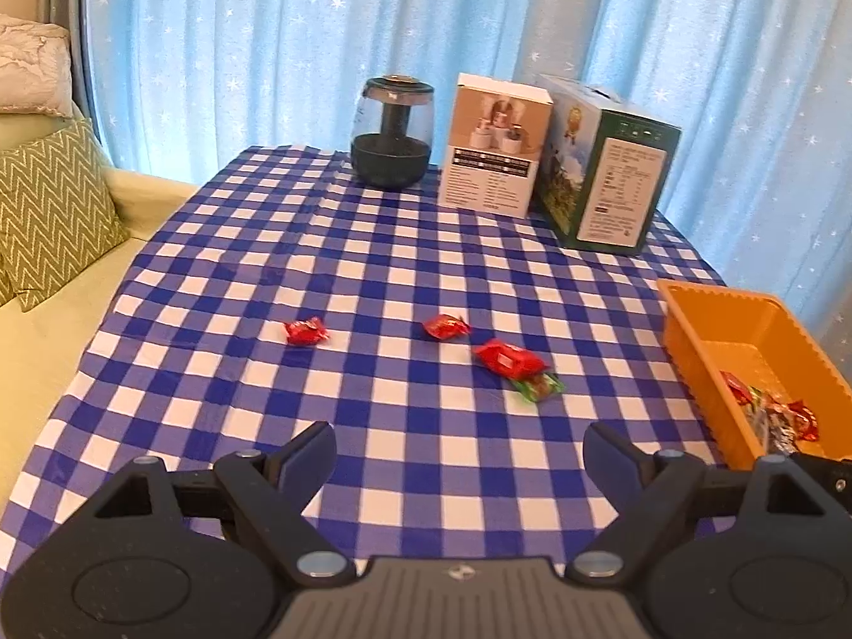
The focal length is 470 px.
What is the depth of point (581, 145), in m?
0.58
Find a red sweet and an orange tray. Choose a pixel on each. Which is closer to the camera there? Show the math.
Red sweet: at (510, 361), depth ≈ 41.0 cm
Orange tray: at (748, 335), depth ≈ 52.9 cm
Compare the depths: 41.0 < 52.9
Answer: red sweet
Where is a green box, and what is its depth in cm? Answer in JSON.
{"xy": [604, 164], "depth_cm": 56.7}
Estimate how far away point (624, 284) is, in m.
0.58
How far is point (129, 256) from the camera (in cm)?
98.0
